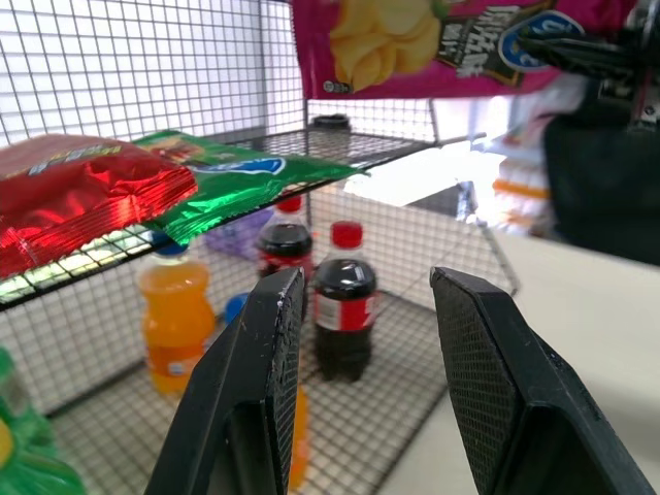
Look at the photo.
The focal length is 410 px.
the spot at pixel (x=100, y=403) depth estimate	0.357 metres
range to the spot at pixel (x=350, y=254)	0.362 metres
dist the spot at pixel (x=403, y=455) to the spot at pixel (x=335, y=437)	0.056 metres
